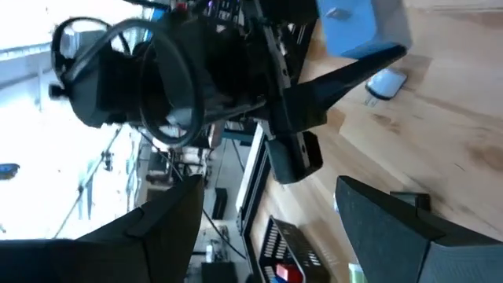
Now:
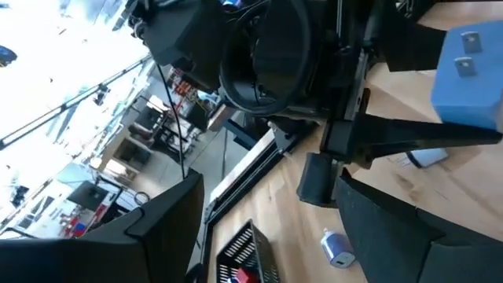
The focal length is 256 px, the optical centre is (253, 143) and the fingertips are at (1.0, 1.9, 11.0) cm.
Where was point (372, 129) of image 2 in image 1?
[303, 95]
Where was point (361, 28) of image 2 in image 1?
[252, 9]
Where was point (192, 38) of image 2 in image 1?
[107, 93]
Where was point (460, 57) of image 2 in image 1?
[329, 11]
